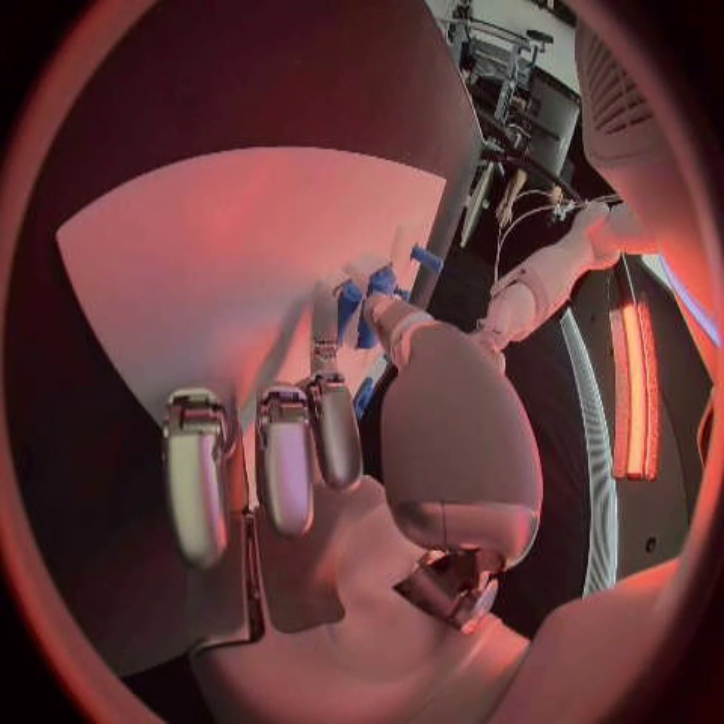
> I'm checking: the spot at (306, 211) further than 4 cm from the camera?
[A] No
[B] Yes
B
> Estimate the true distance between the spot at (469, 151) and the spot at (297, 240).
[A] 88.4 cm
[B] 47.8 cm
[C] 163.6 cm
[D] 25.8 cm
B
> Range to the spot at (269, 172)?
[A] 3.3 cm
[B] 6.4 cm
B
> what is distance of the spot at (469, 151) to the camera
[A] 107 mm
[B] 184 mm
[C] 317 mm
C
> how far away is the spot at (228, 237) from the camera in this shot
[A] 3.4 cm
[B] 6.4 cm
B
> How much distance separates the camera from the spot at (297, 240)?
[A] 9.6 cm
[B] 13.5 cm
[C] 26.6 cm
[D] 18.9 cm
A
